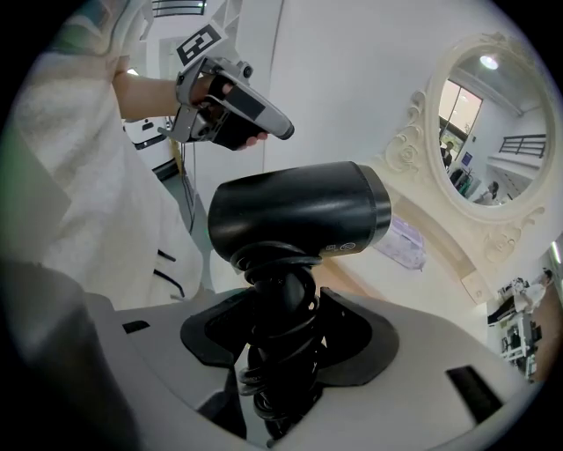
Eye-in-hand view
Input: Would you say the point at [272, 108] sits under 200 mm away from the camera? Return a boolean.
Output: true
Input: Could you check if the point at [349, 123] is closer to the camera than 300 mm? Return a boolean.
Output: false
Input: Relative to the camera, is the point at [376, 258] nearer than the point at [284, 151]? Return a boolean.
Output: true
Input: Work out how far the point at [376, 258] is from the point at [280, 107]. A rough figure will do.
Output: roughly 1014 mm
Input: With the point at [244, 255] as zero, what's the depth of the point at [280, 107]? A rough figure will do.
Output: roughly 638 mm
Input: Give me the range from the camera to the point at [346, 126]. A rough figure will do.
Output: roughly 506 mm
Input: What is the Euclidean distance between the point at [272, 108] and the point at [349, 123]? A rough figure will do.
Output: roughly 603 mm
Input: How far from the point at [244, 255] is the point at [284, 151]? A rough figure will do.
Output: roughly 969 mm
